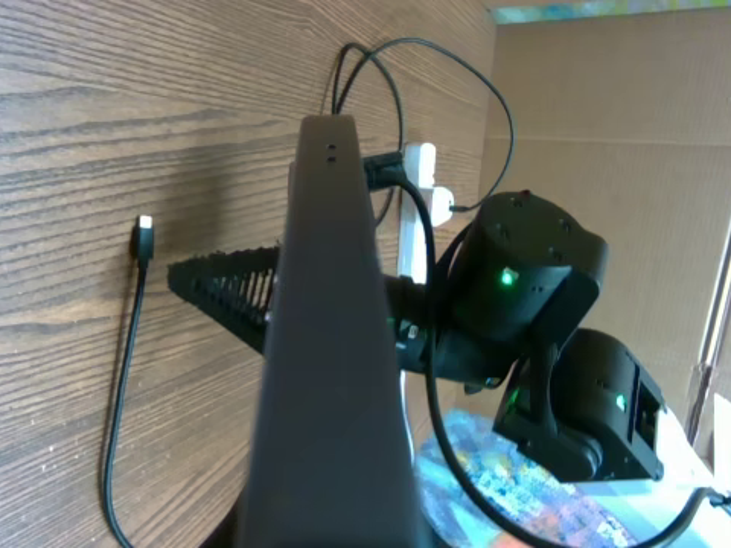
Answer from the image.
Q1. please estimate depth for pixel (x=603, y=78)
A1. 904 mm

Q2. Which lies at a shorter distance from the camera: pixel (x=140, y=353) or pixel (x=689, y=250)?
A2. pixel (x=140, y=353)

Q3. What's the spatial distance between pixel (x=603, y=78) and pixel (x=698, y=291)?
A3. 411 mm

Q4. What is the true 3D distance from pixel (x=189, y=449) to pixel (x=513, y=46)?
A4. 923 mm

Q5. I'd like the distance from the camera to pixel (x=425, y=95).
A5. 697 mm

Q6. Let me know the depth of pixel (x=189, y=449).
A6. 380 mm

